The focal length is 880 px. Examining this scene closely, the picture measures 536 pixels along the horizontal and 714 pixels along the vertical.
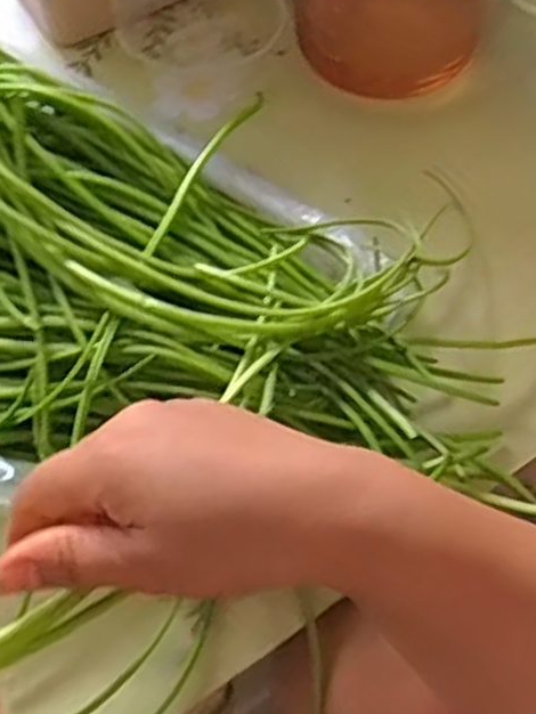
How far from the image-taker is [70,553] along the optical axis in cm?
31.6

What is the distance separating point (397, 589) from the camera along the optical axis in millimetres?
318

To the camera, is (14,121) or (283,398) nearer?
(283,398)

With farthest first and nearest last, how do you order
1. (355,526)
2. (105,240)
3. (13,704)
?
(105,240) > (13,704) > (355,526)

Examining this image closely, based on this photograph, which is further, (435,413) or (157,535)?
(435,413)

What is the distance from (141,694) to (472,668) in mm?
146

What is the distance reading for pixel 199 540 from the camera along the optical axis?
0.305 metres

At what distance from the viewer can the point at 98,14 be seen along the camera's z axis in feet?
1.886

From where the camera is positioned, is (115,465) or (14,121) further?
(14,121)

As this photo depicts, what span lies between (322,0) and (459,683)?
1.233 ft

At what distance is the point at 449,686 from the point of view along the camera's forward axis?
346 millimetres

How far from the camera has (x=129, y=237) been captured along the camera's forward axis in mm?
458

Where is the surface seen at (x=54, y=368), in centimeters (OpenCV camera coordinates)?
(-10.4, 0.5, 43.3)

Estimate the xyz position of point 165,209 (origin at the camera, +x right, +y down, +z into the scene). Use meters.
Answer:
(-0.055, -0.080, 0.470)

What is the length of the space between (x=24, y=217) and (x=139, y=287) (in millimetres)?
71

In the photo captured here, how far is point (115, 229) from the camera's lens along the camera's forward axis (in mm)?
460

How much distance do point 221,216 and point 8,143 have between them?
12.2cm

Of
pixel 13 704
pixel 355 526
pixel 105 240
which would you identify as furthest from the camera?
pixel 105 240

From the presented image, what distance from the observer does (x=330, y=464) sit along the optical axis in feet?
1.055

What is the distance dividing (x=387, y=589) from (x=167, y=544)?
0.079 meters

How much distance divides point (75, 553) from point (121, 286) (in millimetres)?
152

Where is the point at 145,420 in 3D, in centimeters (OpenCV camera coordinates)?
(-4.5, 2.3, 32.9)

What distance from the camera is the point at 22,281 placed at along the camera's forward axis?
44.2 cm
